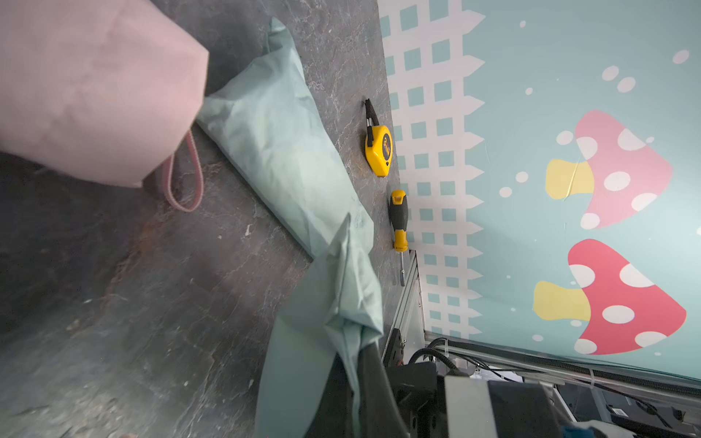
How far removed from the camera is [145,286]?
11.1cm

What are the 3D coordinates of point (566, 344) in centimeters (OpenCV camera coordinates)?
(50.1, 29.1, 57.8)

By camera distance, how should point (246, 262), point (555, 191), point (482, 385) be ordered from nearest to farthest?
1. point (482, 385)
2. point (246, 262)
3. point (555, 191)

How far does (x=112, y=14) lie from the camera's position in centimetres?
6.9

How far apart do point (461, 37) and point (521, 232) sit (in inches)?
14.50

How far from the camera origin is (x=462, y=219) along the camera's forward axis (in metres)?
0.55

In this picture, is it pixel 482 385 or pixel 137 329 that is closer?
pixel 137 329

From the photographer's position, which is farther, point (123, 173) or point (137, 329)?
point (137, 329)

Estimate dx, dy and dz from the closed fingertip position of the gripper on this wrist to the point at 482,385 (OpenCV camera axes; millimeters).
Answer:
(71, 39, 40)

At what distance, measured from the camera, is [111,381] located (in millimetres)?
100

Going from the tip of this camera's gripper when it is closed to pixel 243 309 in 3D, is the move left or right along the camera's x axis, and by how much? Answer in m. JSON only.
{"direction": "left", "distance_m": 0.071}

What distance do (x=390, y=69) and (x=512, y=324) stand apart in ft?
2.07

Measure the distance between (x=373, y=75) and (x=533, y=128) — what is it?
29.2 cm

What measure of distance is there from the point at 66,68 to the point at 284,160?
8.8 cm

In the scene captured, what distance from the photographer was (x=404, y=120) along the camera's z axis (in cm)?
50.7

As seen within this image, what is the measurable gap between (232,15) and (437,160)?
438mm

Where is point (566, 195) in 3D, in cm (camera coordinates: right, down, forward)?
(38.9, -3.0, 44.9)

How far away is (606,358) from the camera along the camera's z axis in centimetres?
55.5

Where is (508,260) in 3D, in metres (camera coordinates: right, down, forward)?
(0.343, 0.100, 0.545)

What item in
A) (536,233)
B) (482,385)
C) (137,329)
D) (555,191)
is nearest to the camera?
(137,329)

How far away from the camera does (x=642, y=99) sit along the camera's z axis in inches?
14.19

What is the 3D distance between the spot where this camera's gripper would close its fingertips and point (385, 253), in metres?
0.33

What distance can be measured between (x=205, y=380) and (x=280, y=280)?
0.232 feet

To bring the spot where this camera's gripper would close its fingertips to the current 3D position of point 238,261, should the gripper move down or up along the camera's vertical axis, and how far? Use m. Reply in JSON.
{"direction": "up", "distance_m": 0.022}

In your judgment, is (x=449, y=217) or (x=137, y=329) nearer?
(x=137, y=329)

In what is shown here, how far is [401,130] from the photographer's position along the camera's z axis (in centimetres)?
51.7

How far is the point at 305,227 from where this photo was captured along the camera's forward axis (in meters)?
0.18
